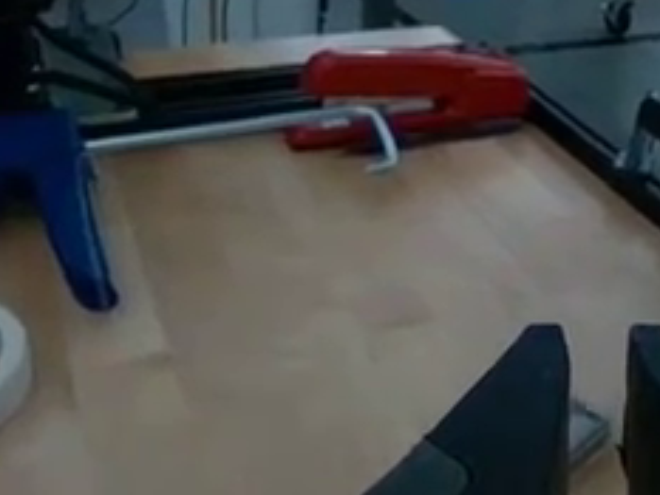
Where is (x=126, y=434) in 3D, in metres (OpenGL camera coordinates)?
(-0.083, -0.078, -0.416)

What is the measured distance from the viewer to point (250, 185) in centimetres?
59.9

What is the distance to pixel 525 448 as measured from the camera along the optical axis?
0.237ft

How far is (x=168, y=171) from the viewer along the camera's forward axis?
2.029 feet

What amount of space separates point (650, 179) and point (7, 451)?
0.387 m

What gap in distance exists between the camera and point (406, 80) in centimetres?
65.3

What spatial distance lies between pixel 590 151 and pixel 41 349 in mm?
366

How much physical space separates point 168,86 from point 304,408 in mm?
376

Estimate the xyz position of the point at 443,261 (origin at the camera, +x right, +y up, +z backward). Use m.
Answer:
(0.066, -0.008, -0.522)

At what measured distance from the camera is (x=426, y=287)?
501mm

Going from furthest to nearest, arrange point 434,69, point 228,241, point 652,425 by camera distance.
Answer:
point 434,69 → point 228,241 → point 652,425

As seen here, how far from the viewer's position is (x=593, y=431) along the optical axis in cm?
39.1

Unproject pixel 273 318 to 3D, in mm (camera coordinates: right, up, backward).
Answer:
(-26, -35, -483)

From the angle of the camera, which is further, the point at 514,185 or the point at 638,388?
the point at 514,185

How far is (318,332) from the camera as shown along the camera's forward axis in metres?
0.472

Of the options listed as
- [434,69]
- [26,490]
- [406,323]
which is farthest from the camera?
[434,69]

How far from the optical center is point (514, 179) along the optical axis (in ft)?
1.982

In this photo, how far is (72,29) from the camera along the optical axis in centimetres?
71.8

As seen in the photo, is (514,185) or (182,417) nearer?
(182,417)

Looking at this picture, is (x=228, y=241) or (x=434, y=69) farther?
(x=434, y=69)

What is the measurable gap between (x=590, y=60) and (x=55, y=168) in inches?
107.81

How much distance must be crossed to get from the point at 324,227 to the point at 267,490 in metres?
0.203

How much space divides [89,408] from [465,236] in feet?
0.753
